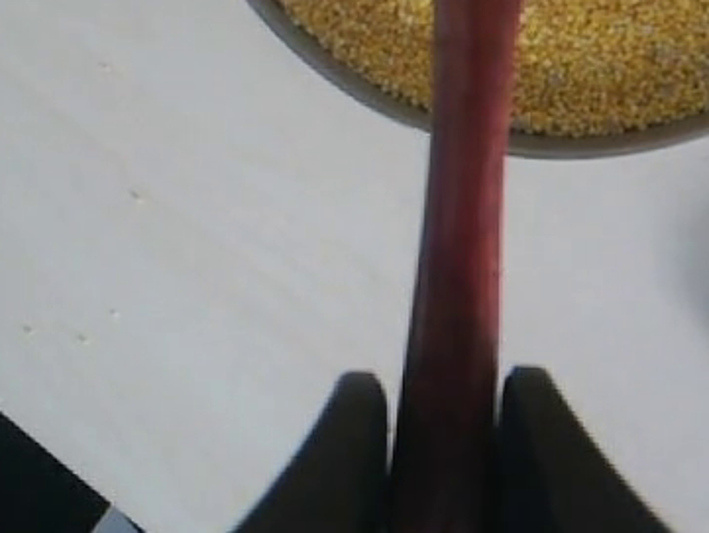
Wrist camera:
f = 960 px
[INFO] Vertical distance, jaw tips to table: 147 mm.
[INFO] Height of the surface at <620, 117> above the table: 59 mm.
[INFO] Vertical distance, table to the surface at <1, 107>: 0 mm.
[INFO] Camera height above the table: 251 mm.
